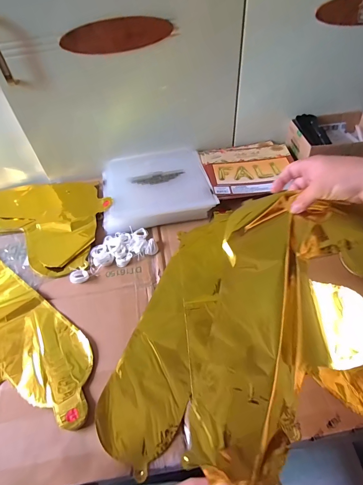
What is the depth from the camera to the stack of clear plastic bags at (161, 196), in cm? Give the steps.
Edge pixels: (103, 221), (219, 202)
Actual size parallel to the image plane ~ 25.7 cm
Size in the image = sqrt((219 - 103)**2 + (221 - 202)**2) = 118 px
Focal length ~ 290 px
Depth = focal length * actual size / size in the image = 290 * 25.7 / 118 = 63.2 cm
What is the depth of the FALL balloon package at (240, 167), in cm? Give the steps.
Edge pixels: (206, 173), (293, 160)
Actual size parallel to the image plane ~ 19.8 cm
Size in the image = sqrt((293 - 206)**2 + (173 - 160)**2) = 88 px
Depth = focal length * actual size / size in the image = 290 * 19.8 / 88 = 65.2 cm
